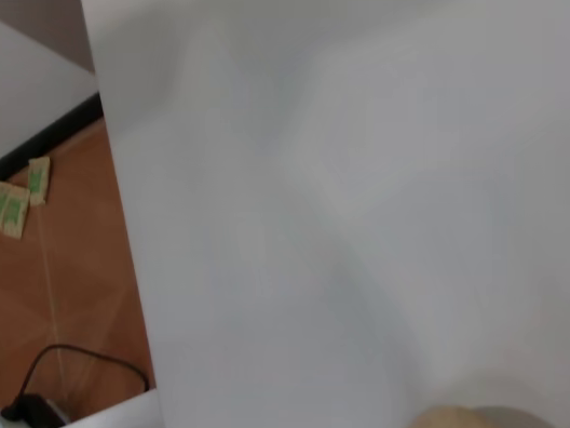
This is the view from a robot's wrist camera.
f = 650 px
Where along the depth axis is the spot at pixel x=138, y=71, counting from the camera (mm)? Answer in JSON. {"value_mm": 338}
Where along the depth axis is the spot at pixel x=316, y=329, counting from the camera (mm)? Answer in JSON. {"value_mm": 268}
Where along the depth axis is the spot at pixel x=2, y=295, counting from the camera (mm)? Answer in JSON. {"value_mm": 1480}
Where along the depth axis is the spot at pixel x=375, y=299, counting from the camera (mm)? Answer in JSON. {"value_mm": 258}
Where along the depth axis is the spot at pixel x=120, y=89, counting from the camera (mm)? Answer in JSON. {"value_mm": 342}
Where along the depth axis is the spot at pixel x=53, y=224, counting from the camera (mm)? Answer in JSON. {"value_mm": 1434}
